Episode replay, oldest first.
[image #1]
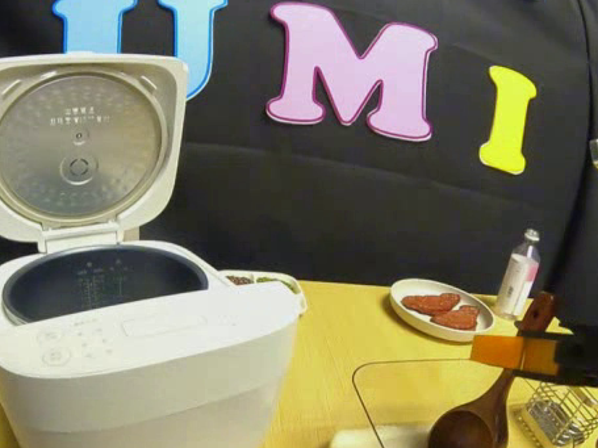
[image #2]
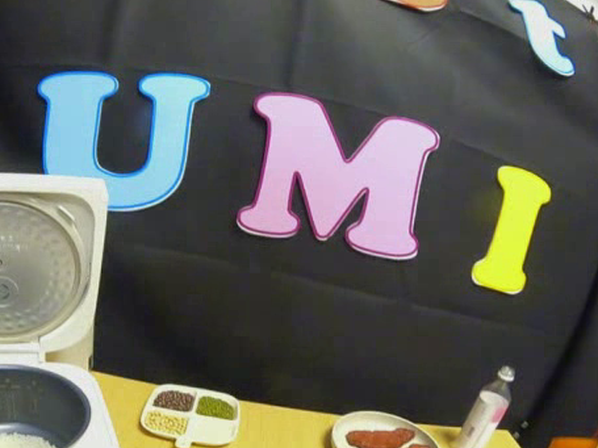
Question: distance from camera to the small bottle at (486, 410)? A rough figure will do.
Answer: Somewhere near 61 centimetres.

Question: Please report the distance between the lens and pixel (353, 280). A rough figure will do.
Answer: Approximately 78 centimetres.

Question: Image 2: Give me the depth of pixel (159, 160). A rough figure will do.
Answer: Depth: 73 centimetres.

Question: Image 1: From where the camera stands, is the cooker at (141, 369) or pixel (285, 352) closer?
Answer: The cooker at (141, 369), by the look of it.

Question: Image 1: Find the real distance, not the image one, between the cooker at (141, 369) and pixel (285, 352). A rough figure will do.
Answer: Best guess: 11 centimetres.

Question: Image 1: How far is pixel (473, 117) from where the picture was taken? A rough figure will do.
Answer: 86 centimetres from the camera.

